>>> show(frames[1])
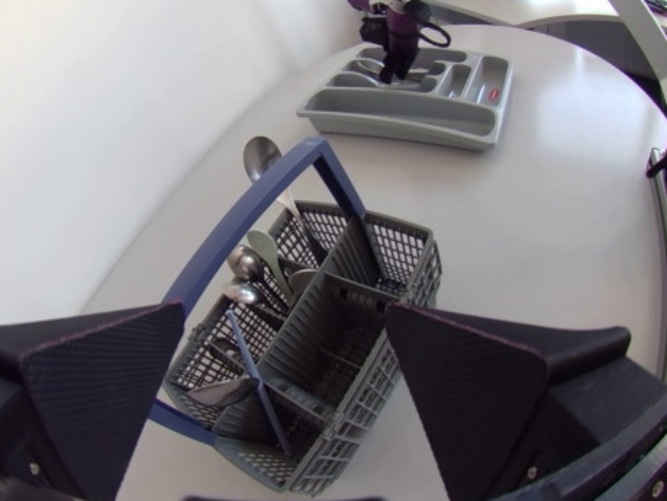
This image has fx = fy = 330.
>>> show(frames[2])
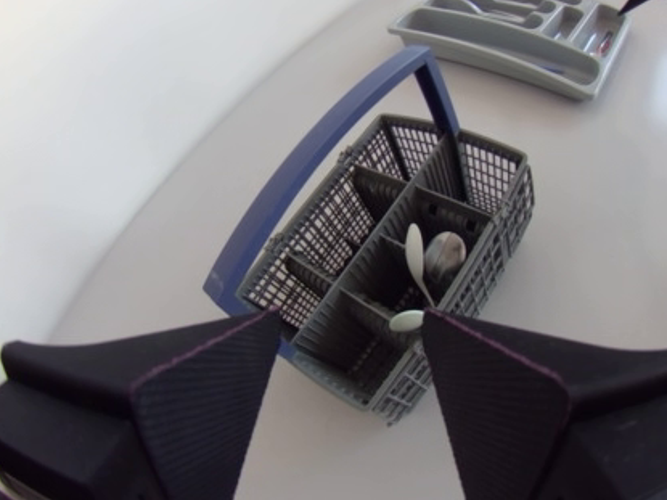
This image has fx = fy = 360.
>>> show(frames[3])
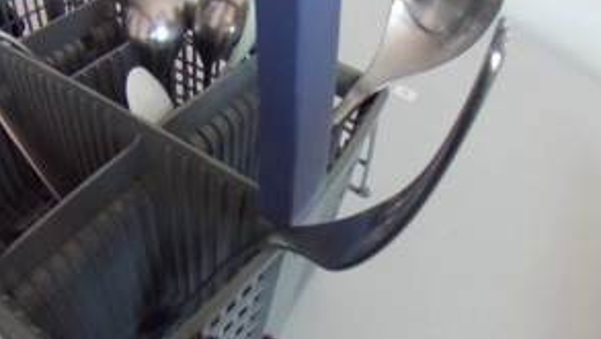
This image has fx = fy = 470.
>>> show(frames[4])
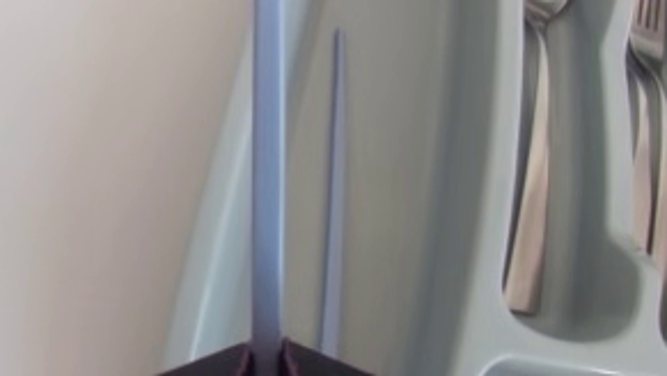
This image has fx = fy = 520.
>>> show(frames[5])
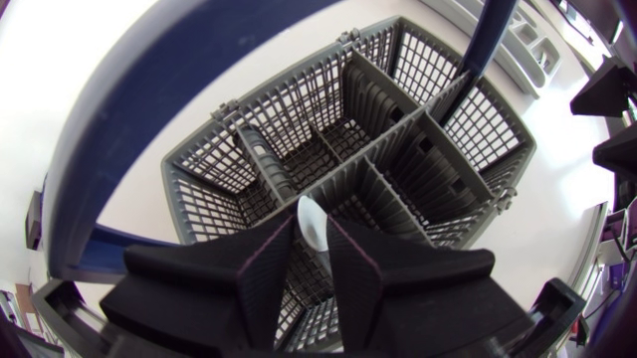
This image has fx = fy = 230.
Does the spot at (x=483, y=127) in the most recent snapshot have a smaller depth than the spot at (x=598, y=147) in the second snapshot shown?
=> yes
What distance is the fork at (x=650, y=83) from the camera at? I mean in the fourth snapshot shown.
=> 0.229 m
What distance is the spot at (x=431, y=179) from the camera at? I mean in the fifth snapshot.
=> 0.151 m
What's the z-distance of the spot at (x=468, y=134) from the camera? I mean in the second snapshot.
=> 0.274 m
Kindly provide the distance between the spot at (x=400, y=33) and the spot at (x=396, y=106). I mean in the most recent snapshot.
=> 0.069 m
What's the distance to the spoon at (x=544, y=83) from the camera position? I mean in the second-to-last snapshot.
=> 0.225 m
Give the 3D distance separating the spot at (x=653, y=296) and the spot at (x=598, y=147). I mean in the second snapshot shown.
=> 0.192 m
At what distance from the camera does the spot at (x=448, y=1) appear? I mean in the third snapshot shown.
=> 0.152 m
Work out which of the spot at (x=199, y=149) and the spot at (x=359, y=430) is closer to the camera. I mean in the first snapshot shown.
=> the spot at (x=359, y=430)
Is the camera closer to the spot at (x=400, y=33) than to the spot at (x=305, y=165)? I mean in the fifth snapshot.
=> yes
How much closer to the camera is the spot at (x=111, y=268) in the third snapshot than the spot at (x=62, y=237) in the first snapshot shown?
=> 0.335 m
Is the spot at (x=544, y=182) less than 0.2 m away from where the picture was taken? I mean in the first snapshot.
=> no
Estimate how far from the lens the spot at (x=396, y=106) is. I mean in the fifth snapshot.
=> 0.145 m
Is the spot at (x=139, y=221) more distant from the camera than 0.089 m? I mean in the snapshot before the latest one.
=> yes
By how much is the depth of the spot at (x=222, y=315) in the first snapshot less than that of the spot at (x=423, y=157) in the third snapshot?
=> 0.055 m
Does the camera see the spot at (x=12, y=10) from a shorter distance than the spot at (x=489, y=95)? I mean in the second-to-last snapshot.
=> no
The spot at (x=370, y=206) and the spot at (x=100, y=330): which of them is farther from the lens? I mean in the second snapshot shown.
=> the spot at (x=100, y=330)
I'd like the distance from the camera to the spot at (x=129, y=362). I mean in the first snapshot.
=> 0.067 m
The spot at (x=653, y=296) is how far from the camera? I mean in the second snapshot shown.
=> 0.244 m
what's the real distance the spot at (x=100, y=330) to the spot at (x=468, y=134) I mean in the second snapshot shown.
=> 0.634 m
